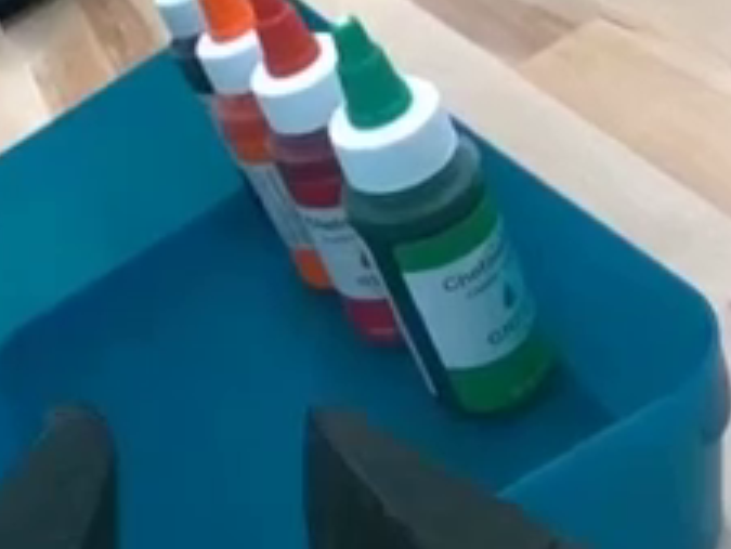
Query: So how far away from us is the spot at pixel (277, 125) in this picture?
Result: The depth is 28.9 centimeters.
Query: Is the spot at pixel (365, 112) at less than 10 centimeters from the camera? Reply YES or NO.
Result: NO
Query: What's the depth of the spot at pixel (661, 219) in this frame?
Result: The camera is 34.5 centimeters from the spot at pixel (661, 219).
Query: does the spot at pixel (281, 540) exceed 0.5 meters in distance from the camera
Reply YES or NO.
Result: NO
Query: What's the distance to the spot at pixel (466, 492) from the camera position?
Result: 8.9 centimeters.
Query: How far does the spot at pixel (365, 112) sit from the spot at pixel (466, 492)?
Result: Roughly 17.3 centimeters.
